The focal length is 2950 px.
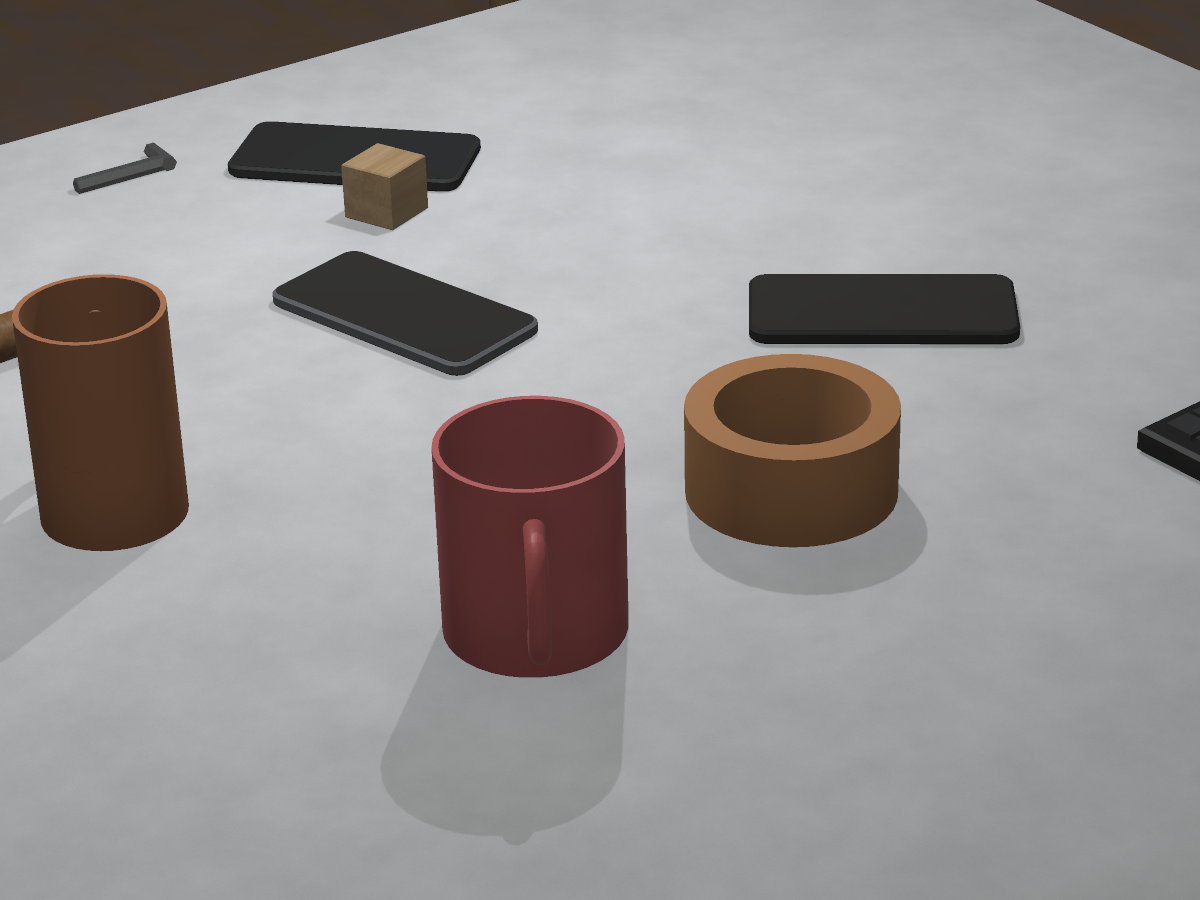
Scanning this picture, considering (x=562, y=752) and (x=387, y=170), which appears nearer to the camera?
(x=562, y=752)

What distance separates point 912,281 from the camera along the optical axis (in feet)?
5.308

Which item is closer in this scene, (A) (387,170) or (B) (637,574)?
(B) (637,574)

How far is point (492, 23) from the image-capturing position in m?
1.978

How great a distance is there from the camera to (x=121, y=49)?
3.684 meters

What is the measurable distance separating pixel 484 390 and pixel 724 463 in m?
0.194

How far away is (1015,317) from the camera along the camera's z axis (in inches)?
62.15

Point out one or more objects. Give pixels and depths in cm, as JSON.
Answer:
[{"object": "mug", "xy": [531, 546], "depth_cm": 125.2}, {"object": "hex key", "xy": [128, 170], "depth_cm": 177.1}]

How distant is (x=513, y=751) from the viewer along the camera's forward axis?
126.4 centimetres

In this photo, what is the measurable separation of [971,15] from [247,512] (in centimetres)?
74.9

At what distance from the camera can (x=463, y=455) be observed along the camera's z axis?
1.332m

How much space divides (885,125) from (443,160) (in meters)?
0.276

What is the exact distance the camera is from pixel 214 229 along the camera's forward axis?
171.4 cm

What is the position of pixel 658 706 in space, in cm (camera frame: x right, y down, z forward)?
(2.6, 11.2, 129.0)

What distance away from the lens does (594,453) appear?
4.377ft

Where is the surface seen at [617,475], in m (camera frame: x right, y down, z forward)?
(0.008, 0.011, 1.289)

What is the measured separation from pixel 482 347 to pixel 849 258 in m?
0.232

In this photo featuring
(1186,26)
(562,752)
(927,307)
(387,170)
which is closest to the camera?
(562,752)
